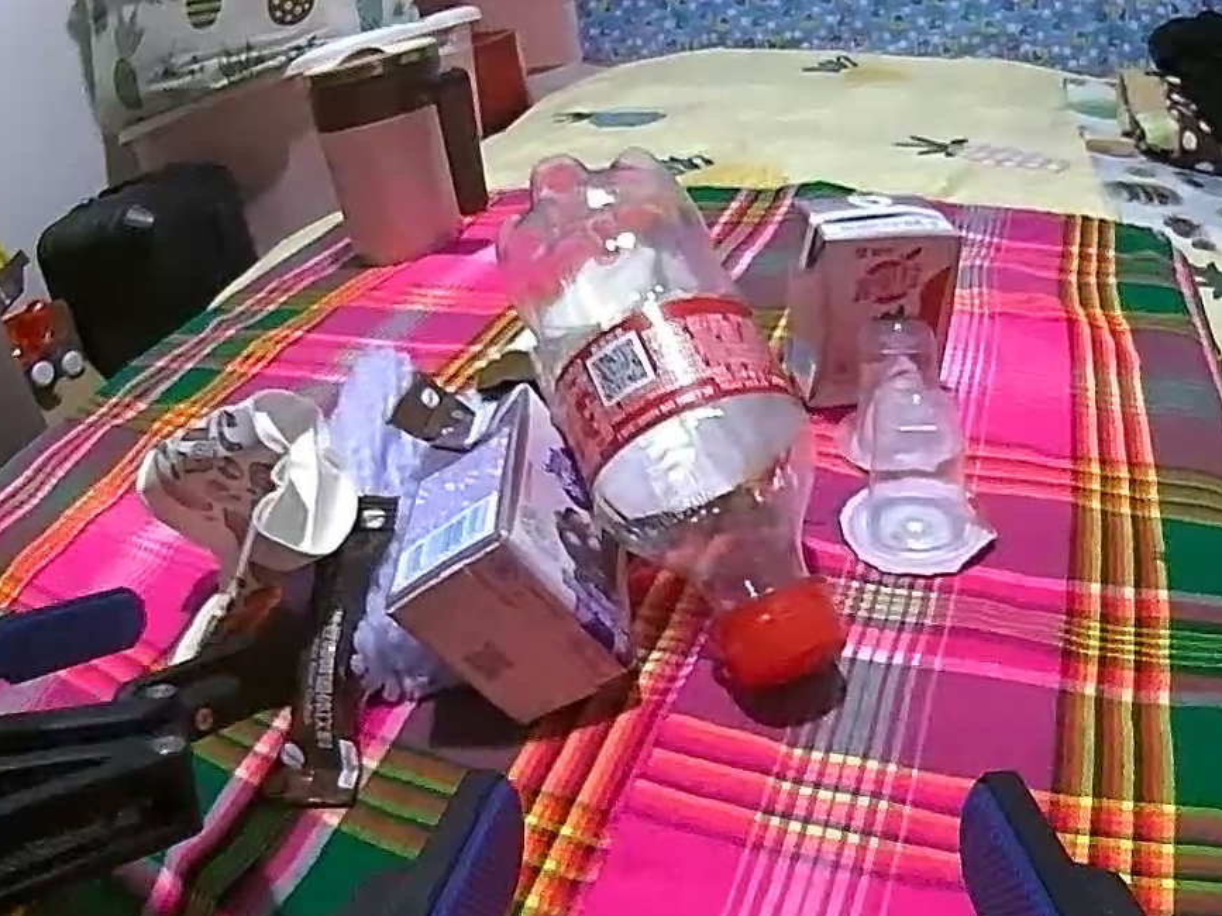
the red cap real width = 30 mm
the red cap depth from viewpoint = 201 mm
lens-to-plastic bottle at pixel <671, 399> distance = 198 mm
